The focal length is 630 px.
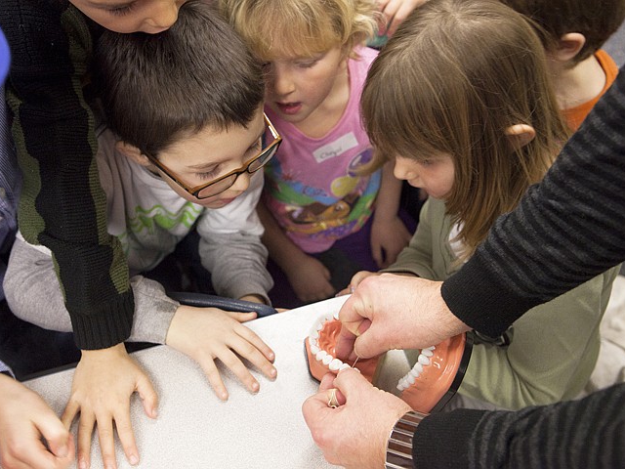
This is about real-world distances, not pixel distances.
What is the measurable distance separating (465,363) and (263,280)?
50 cm

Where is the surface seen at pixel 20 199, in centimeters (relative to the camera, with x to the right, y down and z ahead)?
(-43, -5, 91)

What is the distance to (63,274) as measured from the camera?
2.80ft

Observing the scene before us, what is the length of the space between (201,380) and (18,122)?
42 cm

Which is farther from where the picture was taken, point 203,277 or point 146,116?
point 203,277

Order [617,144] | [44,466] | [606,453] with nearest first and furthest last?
[606,453], [617,144], [44,466]

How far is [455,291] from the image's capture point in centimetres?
75

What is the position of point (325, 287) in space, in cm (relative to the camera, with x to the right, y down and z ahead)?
(3, 12, 142)

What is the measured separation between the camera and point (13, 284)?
96 centimetres

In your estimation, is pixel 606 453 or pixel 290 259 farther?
pixel 290 259

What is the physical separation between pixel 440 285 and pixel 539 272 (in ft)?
0.44

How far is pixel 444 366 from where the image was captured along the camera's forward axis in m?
0.75

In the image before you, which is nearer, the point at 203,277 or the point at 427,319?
the point at 427,319

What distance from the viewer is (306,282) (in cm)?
142

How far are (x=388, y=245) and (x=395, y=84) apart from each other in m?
0.63

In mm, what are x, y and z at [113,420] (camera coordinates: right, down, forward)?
(-250, 234, 784)

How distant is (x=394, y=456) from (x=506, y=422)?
13cm

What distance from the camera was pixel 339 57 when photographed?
1.12m

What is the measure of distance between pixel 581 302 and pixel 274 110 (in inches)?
24.7

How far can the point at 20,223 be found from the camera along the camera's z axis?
90 centimetres

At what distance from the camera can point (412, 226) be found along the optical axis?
1.49 metres

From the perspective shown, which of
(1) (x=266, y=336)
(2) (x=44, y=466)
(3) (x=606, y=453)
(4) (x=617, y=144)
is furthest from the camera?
(1) (x=266, y=336)

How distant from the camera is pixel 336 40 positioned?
1.06 meters
